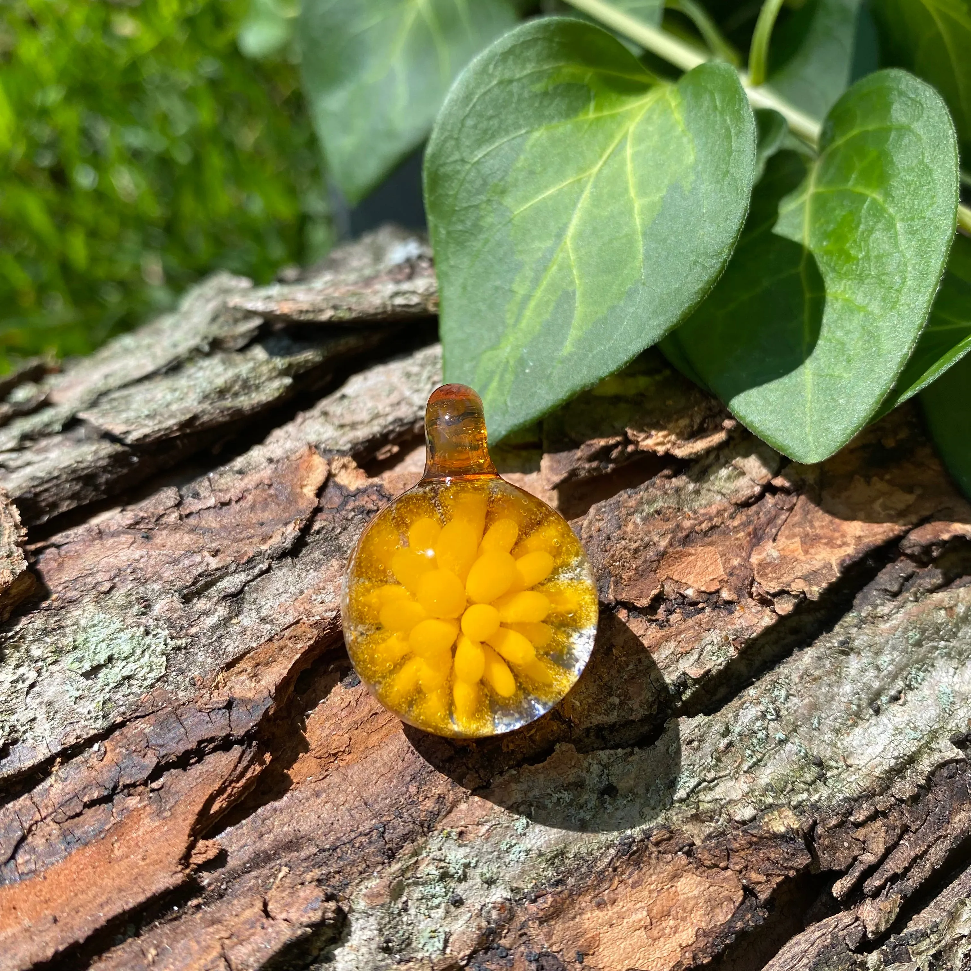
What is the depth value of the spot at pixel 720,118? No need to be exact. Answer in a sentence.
I'd say 13 cm.
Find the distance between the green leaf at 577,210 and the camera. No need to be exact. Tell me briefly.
13 cm or so.
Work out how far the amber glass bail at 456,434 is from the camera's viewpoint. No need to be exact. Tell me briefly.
Somewhere near 13 cm.
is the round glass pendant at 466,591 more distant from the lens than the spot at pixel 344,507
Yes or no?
no
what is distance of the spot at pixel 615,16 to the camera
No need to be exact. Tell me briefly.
About 16 cm.
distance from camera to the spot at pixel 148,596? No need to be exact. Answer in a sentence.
I'd estimate 13 cm.
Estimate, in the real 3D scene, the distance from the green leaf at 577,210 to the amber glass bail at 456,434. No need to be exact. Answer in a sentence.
I'd say 3 cm.
